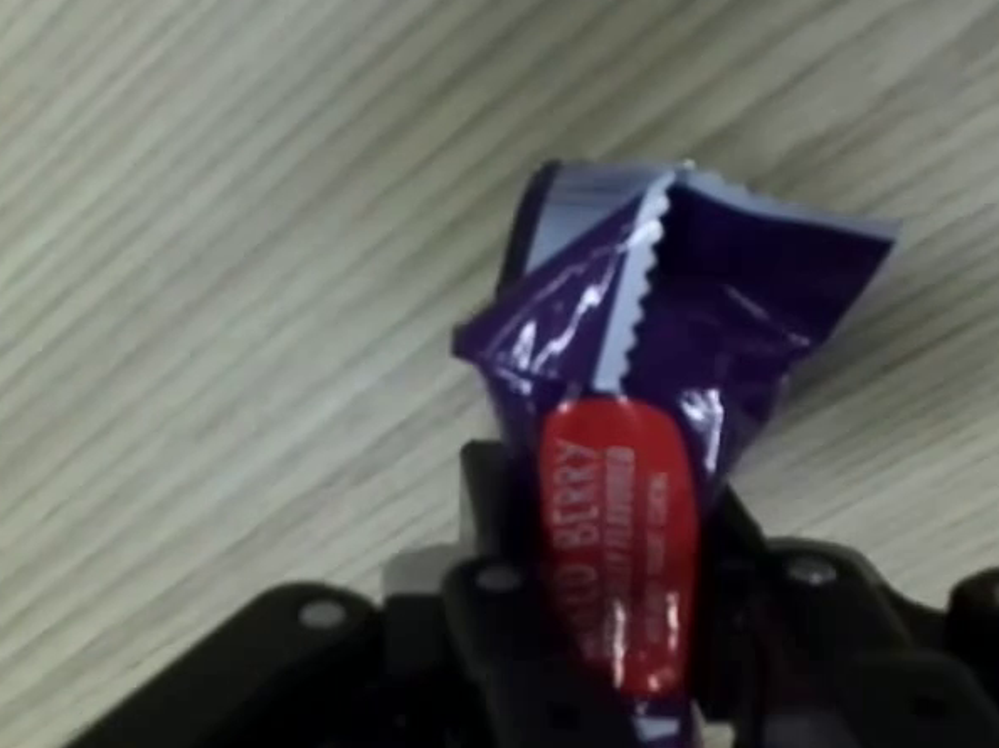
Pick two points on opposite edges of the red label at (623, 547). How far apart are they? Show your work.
Actual span ≈ 1.7 cm
Edge pixels: (545, 547), (695, 547)
Apparent span = 695 - 545 = 150 px
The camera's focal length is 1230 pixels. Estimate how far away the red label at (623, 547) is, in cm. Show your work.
Depth = focal length × actual span / apparent span = 1230 × 1.7 / 150 = 13.9 cm
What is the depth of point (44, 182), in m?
0.190
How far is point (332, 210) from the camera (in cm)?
18.3
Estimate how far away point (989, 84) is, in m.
0.161
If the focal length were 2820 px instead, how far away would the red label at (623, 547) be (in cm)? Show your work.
Depth = focal length × actual span / apparent span = 2820 × 1.7 / 150 = 32.0 cm
